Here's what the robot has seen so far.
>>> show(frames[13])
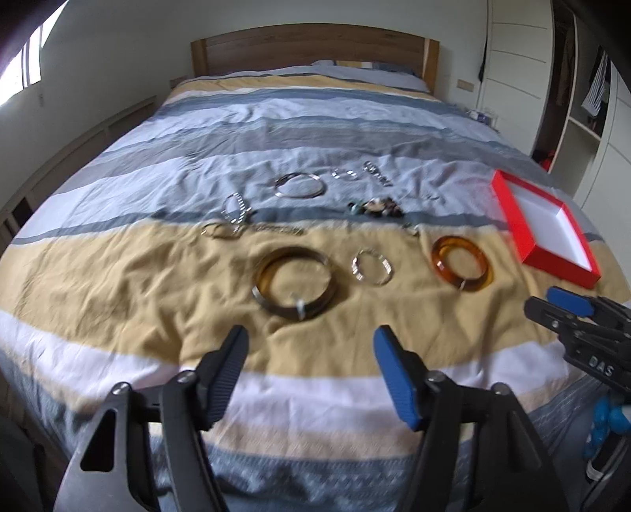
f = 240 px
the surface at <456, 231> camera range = 26.8 centimetres.
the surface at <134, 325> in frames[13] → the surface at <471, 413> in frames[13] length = 24.9 centimetres.
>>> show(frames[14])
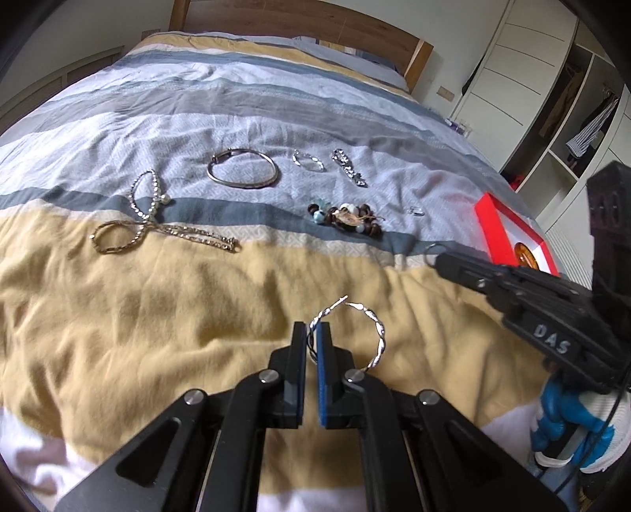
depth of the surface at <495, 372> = 15.4 centimetres.
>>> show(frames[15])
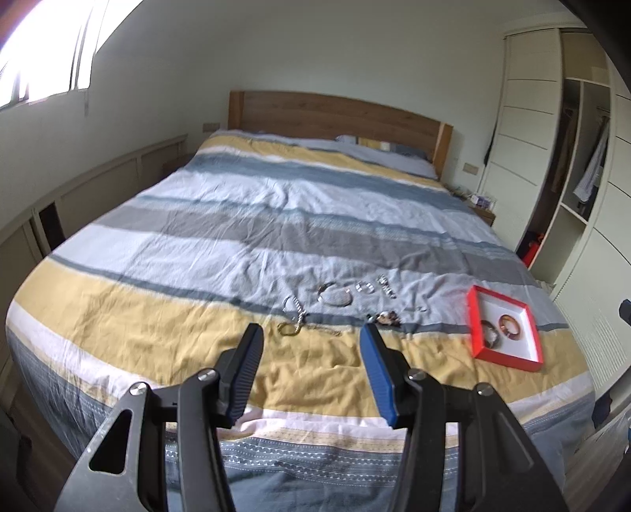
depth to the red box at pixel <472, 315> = 46.2 centimetres.
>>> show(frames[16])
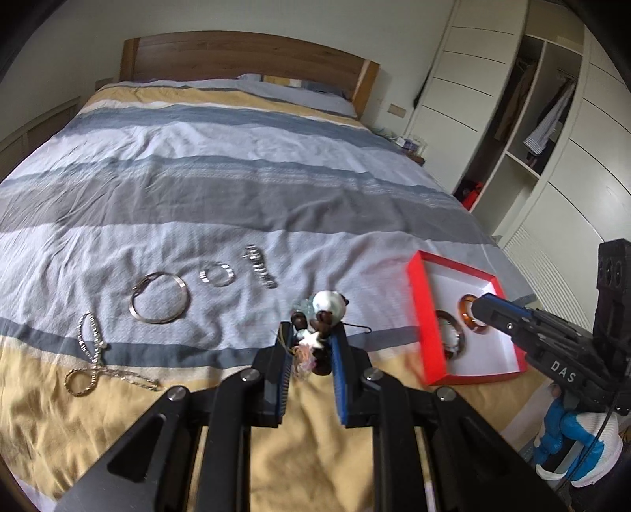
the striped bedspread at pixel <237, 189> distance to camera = 40.5 centimetres.
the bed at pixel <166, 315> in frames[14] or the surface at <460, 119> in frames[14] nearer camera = The bed at pixel <166, 315> in frames[14].
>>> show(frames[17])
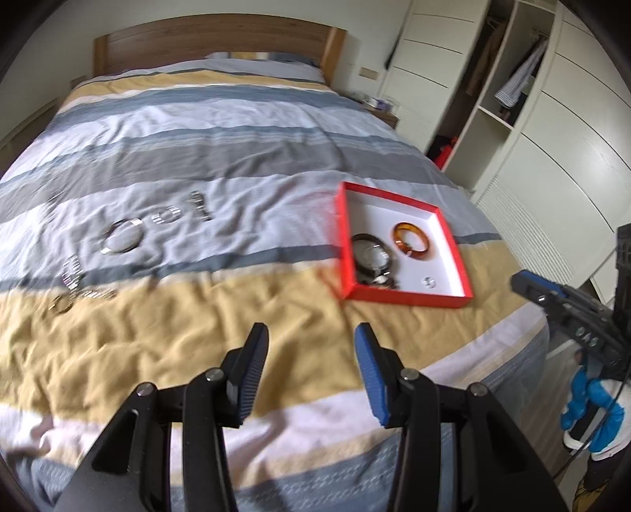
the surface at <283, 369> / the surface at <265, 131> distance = 56.0 centimetres.
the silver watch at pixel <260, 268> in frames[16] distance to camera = 30.2 centimetres.
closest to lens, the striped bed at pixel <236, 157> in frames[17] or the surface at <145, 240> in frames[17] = The surface at <145, 240> in frames[17].
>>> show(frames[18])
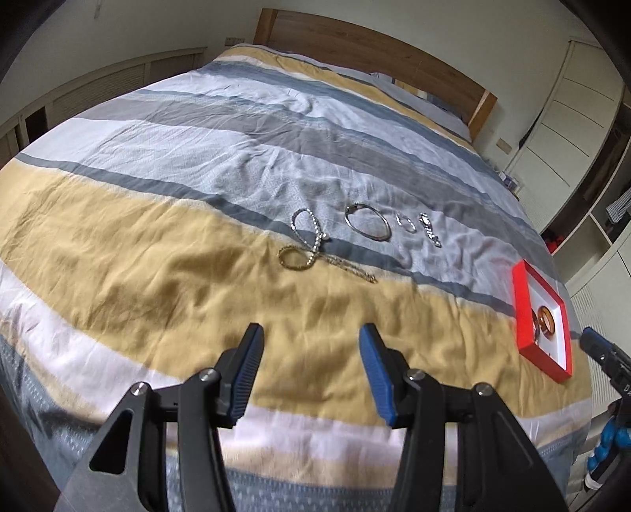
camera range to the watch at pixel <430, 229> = 37.0 centimetres.
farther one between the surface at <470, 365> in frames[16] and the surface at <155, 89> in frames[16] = The surface at <155, 89> in frames[16].
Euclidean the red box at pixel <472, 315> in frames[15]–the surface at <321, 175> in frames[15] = 98.4 centimetres.
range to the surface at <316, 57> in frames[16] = 119.6 centimetres.
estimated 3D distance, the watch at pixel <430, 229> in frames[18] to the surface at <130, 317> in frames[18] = 42.3 centimetres.
